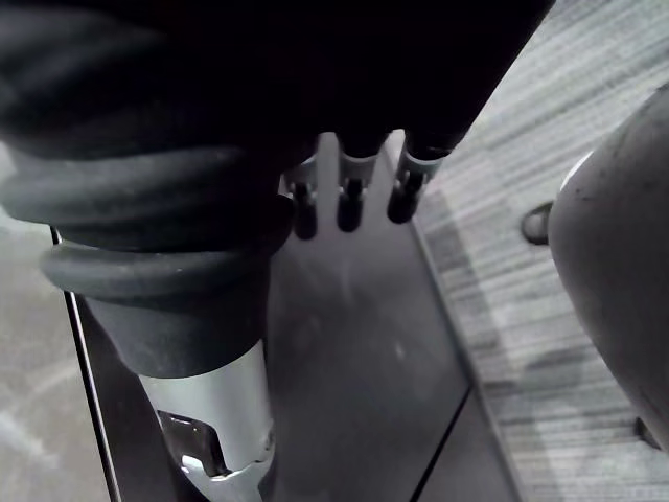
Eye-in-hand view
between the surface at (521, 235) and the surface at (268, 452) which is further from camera The surface at (521, 235)
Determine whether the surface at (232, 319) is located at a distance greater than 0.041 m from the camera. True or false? True
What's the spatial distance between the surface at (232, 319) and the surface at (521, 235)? 0.613 m
